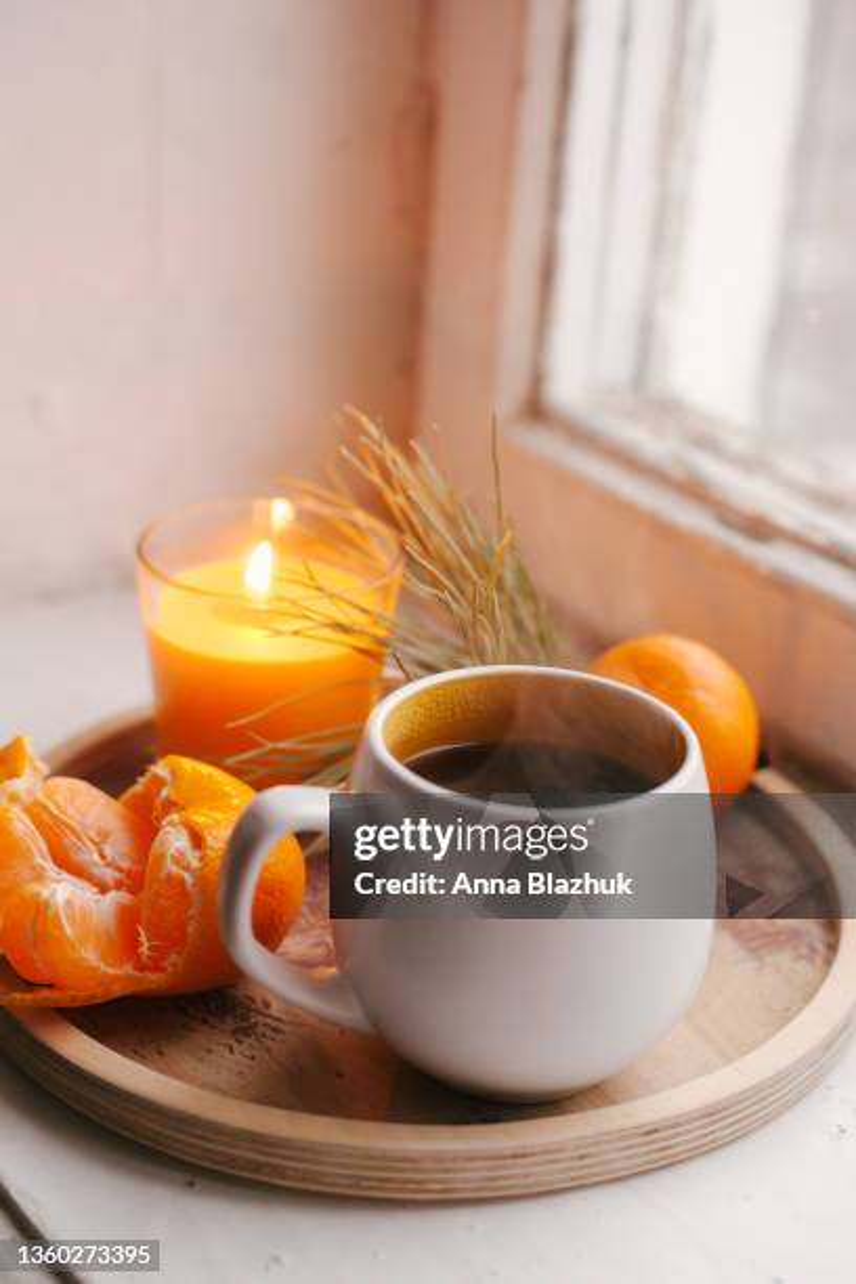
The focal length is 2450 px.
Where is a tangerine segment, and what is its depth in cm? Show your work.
Position in the image: (91, 833)
Edge pixels: (40, 792), (143, 875)
Size in the image = √((143 - 40)² + (875 - 792)²) = 132 px
Physical size ≈ 3.7 cm
Distance from the camera = focal length × physical size / size in the image = 2450 × 3.7 / 132 = 68.7 cm
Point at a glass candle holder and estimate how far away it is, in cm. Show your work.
Position in the image: (267, 628)
Edge pixels: (233, 773), (298, 489)
Size in the image = √((298 - 233)² + (773 - 489)²) = 291 px
Physical size ≈ 9.2 cm
Distance from the camera = focal length × physical size / size in the image = 2450 × 9.2 / 291 = 77.5 cm
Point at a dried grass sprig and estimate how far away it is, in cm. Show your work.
Position in the image: (437, 588)
Edge pixels: (294, 773), (496, 437)
Size in the image = √((496 - 294)² + (773 - 437)²) = 392 px
Physical size ≈ 12.5 cm
Distance from the camera = focal length × physical size / size in the image = 2450 × 12.5 / 392 = 78.1 cm
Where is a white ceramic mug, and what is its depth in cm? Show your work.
Position in the image: (496, 964)
Edge pixels: (340, 1022), (697, 741)
Size in the image = √((697 - 340)² + (1022 - 741)²) = 454 px
Physical size ≈ 11.6 cm
Distance from the camera = focal length × physical size / size in the image = 2450 × 11.6 / 454 = 62.6 cm
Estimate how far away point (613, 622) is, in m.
0.911
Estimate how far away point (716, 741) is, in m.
0.754
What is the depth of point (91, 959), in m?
0.653
